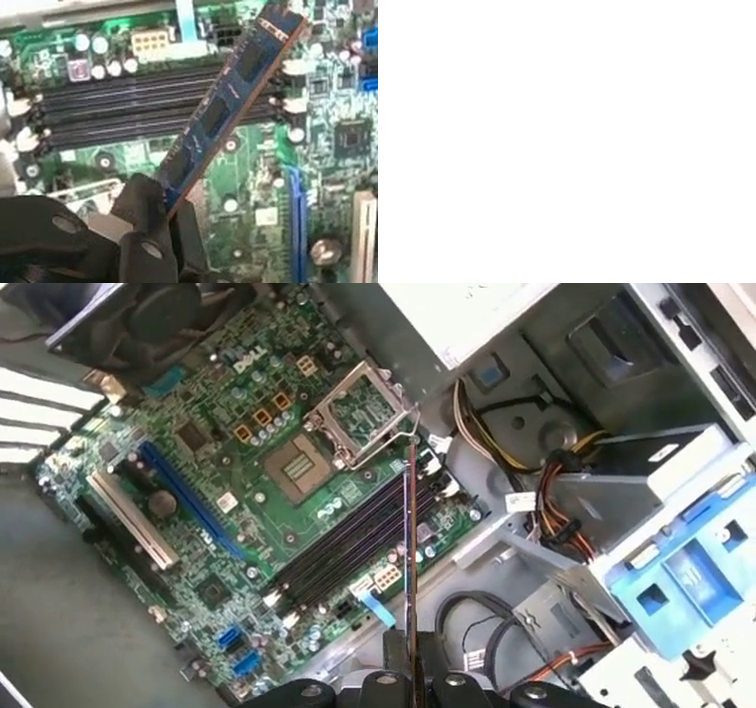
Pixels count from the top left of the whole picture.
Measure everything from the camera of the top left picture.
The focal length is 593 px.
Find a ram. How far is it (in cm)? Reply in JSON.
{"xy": [232, 97], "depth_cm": 14.2}
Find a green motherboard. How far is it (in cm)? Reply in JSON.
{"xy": [315, 170], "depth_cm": 35.7}
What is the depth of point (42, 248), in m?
0.10
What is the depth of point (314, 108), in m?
0.34
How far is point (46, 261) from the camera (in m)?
0.10
